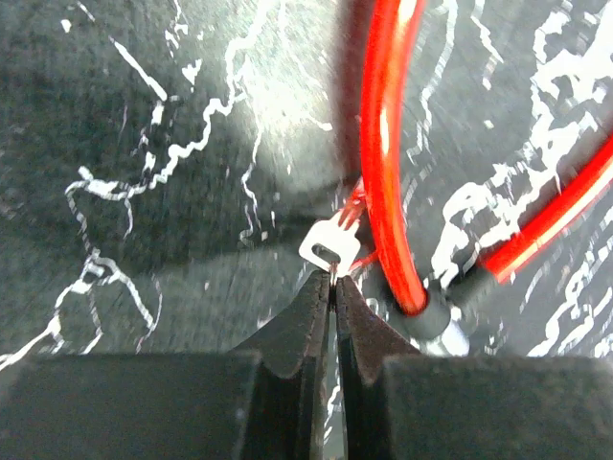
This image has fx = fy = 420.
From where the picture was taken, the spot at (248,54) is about 119 millimeters away.
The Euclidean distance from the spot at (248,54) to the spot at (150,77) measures 27 millimeters.
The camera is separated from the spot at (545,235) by 204 millimeters.
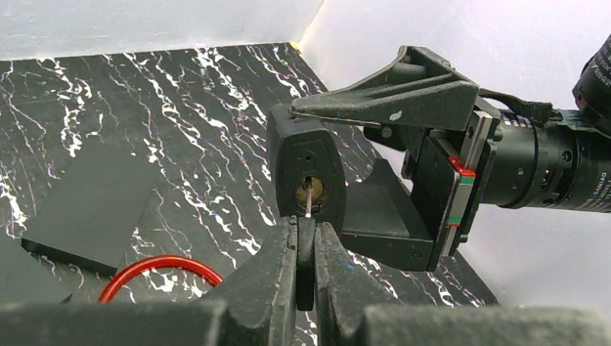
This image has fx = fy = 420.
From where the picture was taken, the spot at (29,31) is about 580 millimeters away.
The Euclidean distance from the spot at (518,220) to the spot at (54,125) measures 762 millimeters.
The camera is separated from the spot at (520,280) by 791 millimeters.
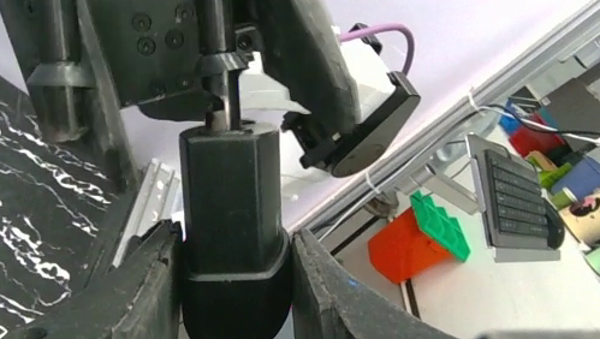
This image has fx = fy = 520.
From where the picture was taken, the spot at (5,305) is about 543 millimeters away.
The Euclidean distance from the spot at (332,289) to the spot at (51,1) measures 85 millimeters.
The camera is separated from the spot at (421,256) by 3074 millimeters.
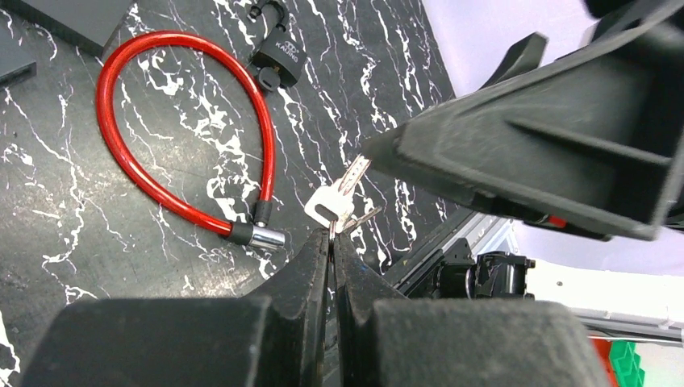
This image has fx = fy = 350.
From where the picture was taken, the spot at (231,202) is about 373 millimeters away.
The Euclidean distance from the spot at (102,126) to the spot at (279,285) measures 299 millimeters.
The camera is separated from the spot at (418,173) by 169 millimeters.
